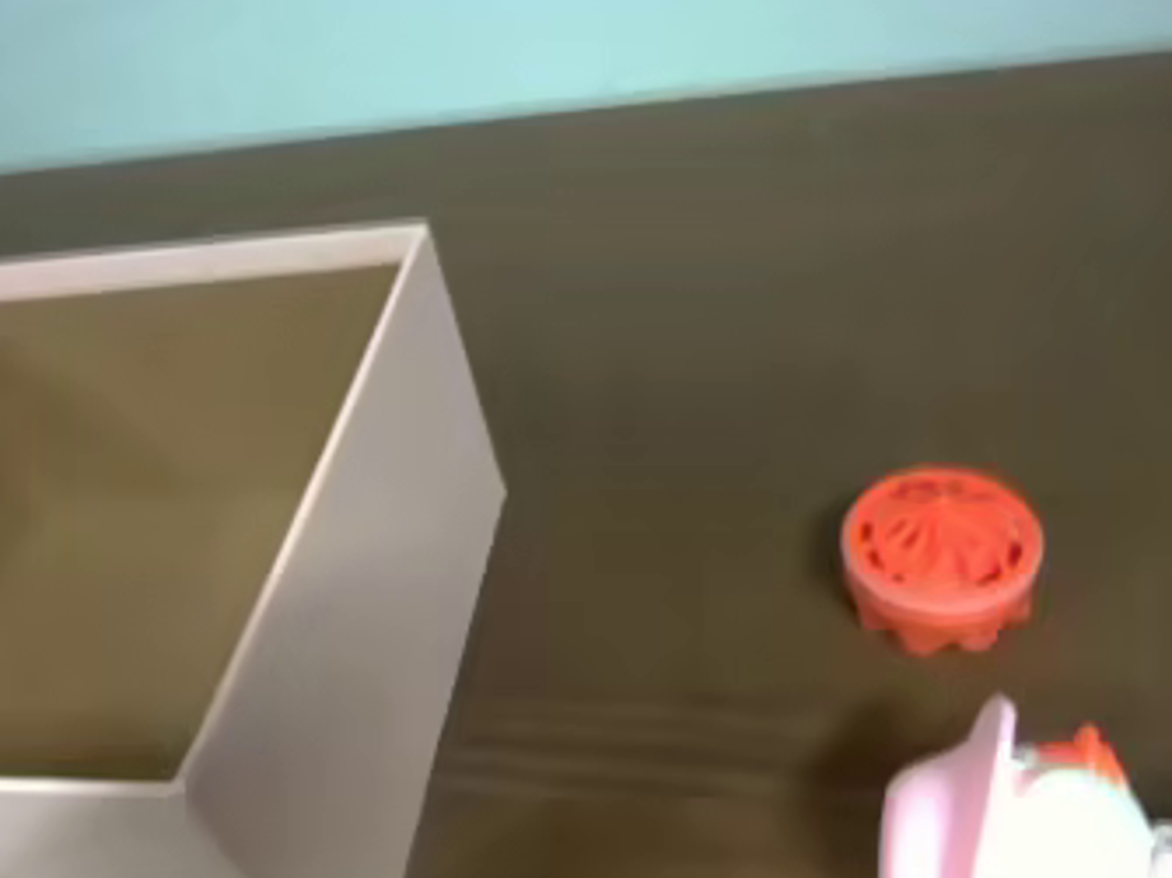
To fit around the orange toy at 942,536, the fingers should spread 50 mm.
